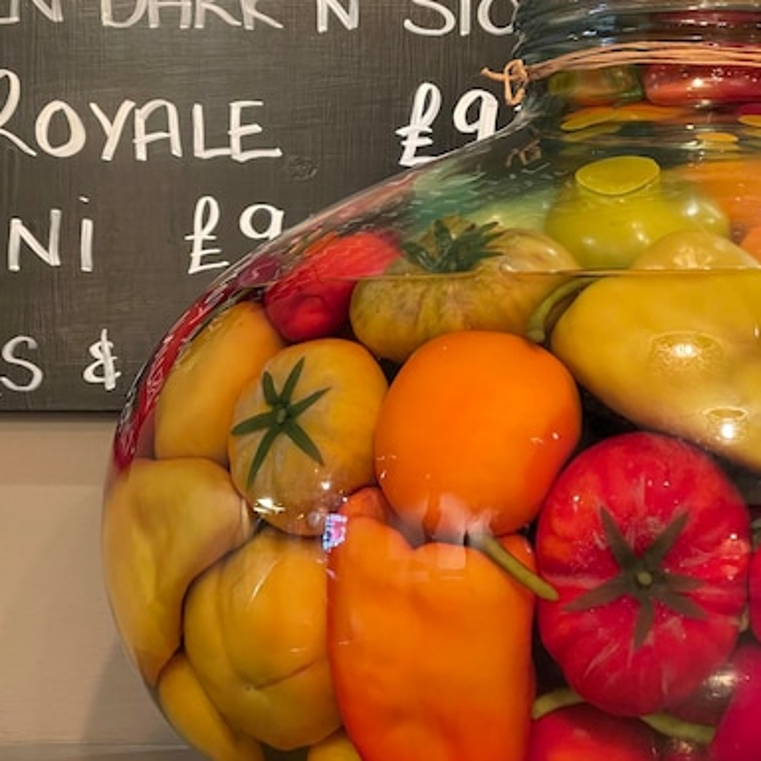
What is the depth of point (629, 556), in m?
0.49
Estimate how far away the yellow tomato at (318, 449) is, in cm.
54.2
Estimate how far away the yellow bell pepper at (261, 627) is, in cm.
54.3
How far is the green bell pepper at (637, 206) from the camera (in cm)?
58.6
